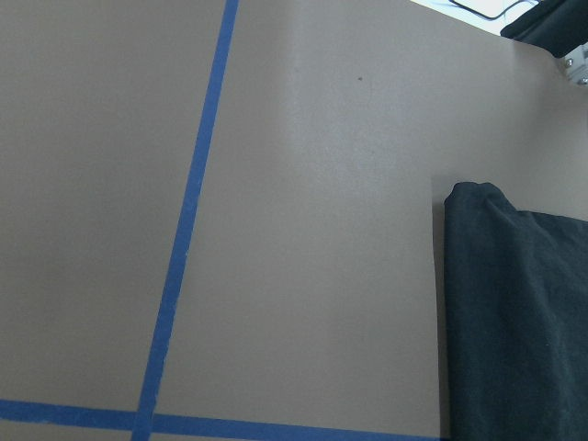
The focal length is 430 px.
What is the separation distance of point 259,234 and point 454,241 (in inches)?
6.23

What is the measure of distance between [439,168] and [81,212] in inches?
11.16

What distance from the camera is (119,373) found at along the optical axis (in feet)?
0.801

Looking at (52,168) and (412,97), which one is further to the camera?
(412,97)

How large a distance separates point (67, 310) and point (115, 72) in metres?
0.166

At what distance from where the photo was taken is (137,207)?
0.907 feet

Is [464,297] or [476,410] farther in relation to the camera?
[464,297]

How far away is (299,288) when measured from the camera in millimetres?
296

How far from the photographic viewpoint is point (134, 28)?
31.6 centimetres

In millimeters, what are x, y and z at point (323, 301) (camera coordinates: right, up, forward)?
(21, -55, 299)

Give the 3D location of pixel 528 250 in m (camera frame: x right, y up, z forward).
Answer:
(0.195, -0.023, 0.355)

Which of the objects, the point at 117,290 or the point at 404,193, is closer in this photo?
the point at 117,290

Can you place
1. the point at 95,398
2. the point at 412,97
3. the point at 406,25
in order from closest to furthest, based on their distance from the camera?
the point at 95,398 < the point at 412,97 < the point at 406,25

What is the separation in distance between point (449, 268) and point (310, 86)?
0.185 meters

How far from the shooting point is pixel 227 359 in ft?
0.872

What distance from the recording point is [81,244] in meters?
0.259

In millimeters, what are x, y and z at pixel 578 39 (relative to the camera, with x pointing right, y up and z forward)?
(311, 201, 465)

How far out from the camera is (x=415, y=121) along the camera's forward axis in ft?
1.249

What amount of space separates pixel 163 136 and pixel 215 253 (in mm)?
90

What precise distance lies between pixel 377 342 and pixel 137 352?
0.160m

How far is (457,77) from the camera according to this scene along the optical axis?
0.416m

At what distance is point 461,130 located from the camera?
15.60 inches

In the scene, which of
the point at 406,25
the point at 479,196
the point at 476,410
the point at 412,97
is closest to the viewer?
the point at 476,410
